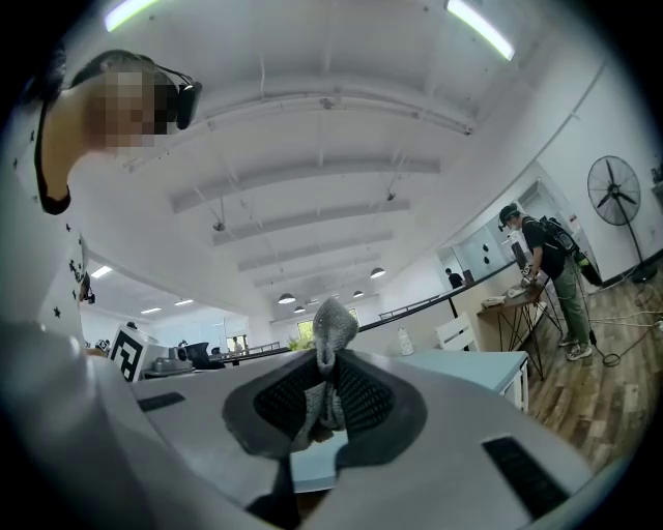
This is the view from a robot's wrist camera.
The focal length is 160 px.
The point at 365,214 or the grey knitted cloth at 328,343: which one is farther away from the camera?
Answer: The point at 365,214.
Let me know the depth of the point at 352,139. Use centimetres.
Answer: 210 cm.
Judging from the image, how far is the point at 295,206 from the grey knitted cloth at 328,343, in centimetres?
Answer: 360 cm.
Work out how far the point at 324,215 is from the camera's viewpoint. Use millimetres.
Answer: 3783 mm.
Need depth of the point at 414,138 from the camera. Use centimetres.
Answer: 218 cm.
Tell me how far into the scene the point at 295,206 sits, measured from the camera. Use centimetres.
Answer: 330 cm.
